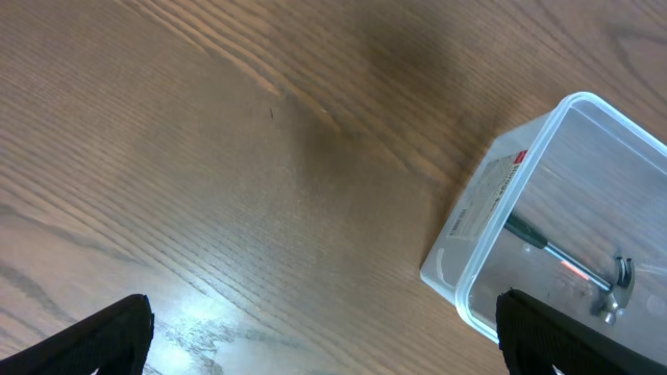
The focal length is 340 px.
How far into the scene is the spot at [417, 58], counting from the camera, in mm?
329 millimeters

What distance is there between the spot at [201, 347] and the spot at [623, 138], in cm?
46.1 centimeters

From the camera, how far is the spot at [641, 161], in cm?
35.8 centimeters

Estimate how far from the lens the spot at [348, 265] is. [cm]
30.6 centimeters

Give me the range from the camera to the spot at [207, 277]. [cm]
28.8 centimeters

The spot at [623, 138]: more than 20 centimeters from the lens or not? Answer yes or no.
yes

